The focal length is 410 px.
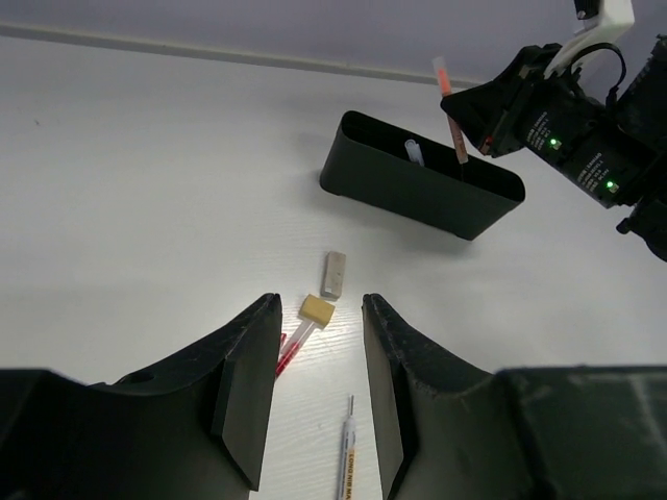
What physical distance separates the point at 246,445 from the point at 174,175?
427mm

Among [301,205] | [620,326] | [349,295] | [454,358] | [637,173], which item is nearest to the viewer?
[454,358]

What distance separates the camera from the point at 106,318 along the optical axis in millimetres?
370

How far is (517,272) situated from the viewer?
0.562 metres

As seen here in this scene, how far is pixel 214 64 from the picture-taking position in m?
0.570

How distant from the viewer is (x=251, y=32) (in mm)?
592

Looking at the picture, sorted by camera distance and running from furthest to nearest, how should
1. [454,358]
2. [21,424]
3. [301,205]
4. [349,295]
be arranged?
[301,205] → [349,295] → [454,358] → [21,424]

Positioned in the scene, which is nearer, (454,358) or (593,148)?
(454,358)

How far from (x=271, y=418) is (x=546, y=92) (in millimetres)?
375

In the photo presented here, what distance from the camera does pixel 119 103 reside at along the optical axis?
1.597 ft

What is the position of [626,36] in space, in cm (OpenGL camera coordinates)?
(56.0, 42.2, -77.8)

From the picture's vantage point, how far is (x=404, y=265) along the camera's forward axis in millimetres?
507

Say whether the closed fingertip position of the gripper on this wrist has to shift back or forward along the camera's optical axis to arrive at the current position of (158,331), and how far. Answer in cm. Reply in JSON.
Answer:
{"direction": "forward", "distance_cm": 22.9}

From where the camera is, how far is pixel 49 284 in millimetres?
367

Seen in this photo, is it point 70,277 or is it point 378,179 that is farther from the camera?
point 378,179

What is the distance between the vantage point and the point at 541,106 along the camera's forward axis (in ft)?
1.136

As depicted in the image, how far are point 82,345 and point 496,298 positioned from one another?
1.523ft

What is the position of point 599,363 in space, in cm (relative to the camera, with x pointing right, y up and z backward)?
(34.7, -14.1, -53.1)

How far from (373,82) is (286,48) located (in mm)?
149

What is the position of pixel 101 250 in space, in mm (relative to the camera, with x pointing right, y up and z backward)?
(-230, 5, -397)

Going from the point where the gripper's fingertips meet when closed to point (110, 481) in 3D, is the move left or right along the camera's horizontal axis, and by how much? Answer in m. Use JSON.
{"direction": "left", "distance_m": 0.020}

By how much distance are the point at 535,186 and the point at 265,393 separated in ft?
2.193

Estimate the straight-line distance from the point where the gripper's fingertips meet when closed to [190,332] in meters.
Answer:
0.279

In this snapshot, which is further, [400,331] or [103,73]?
[103,73]

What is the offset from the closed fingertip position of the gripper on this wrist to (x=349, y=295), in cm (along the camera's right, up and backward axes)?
(2.1, -2.8, -31.2)

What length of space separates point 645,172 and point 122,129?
20.35 inches

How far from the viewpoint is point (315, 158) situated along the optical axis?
1.787 feet
